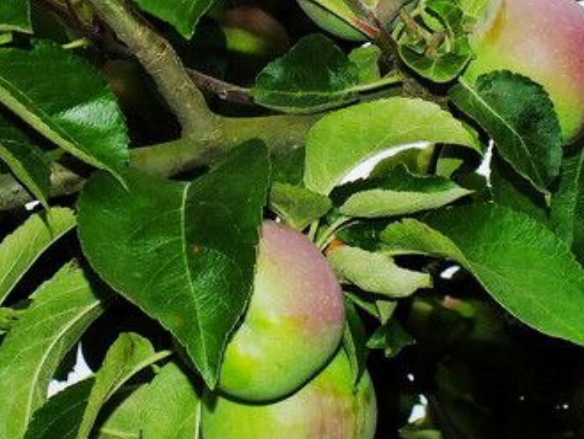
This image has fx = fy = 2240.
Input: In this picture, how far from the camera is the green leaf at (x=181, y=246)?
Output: 29.3 inches
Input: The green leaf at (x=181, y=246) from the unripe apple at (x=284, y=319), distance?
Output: 2.5 inches
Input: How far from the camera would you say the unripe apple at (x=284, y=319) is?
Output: 31.1 inches
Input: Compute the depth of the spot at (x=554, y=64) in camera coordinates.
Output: 32.8 inches
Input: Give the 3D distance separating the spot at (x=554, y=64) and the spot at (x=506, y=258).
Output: 3.0 inches
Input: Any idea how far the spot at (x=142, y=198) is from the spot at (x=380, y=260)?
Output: 4.4 inches
